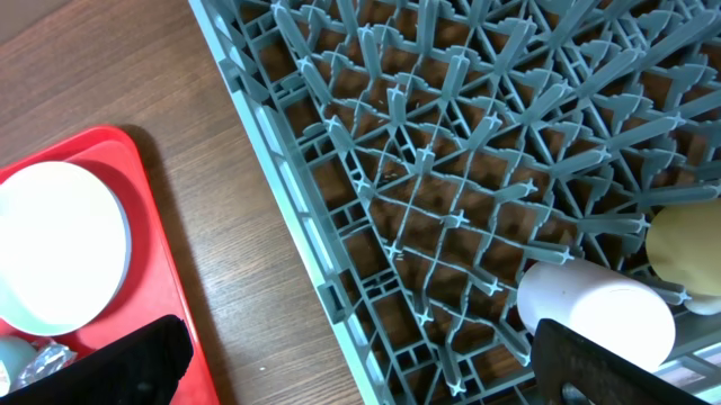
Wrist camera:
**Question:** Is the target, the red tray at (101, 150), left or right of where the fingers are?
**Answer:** left

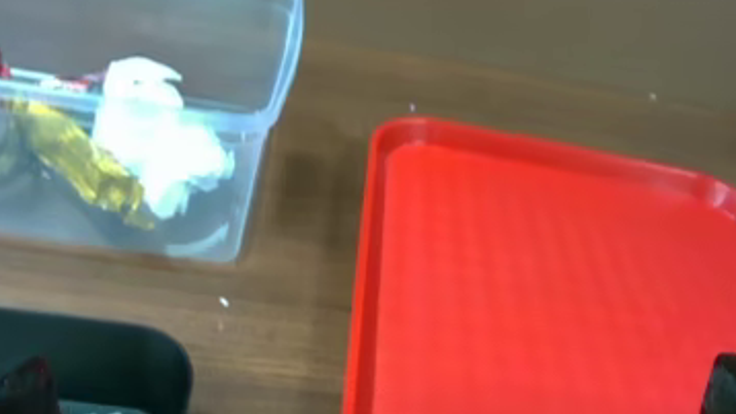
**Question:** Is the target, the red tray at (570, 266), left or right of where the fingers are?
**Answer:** right

